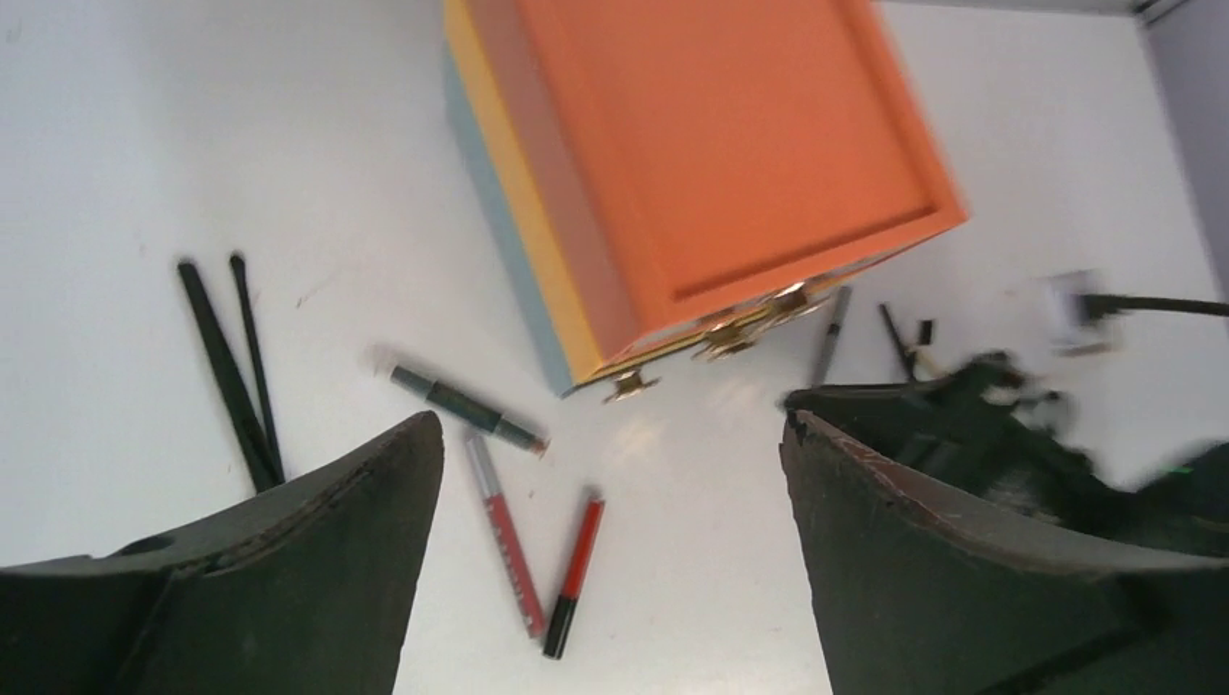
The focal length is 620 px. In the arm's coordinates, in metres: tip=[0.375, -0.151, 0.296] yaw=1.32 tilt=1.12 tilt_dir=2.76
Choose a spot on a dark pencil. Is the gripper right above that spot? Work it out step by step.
Dark pencil: at (236, 257)
Where the gripper would land: (508, 468)
Offset right in the image ~ -0.179 m
Offset up in the image ~ 0.133 m
Image right, in the arm's axes = (cos(yaw), sin(yaw)) = (cos(1.32), sin(1.32)) = (0.248, 0.969)
Image up, in the arm's axes = (-sin(yaw), cos(yaw)) = (-0.969, 0.248)
Move = offset right * image right + offset up * image up = -0.179 * (0.248, 0.969) + 0.133 * (-0.969, 0.248) = (-0.173, -0.140) m
New position = tip + move = (0.375, -0.151) + (-0.173, -0.140) = (0.202, -0.291) m
Length of the move = sqrt((-0.173)**2 + (-0.140)**2) = 0.223 m
Lined up (within 0.02 m)? 0.223 >= 0.02, so no
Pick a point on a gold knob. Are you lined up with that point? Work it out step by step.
Gold knob: at (634, 384)
Where the gripper would land: (508, 468)
Offset right in the image ~ 0.081 m
Offset up in the image ~ 0.055 m
Image right, in the arm's axes = (cos(yaw), sin(yaw)) = (cos(1.32), sin(1.32)) = (0.248, 0.969)
Image up, in the arm's axes = (-sin(yaw), cos(yaw)) = (-0.969, 0.248)
Move = offset right * image right + offset up * image up = 0.081 * (0.248, 0.969) + 0.055 * (-0.969, 0.248) = (-0.033, 0.092) m
New position = tip + move = (0.375, -0.151) + (-0.033, 0.092) = (0.342, -0.059) m
Length of the move = sqrt((-0.033)**2 + 0.092**2) = 0.098 m
Lined up (within 0.02 m)? 0.098 >= 0.02, so no
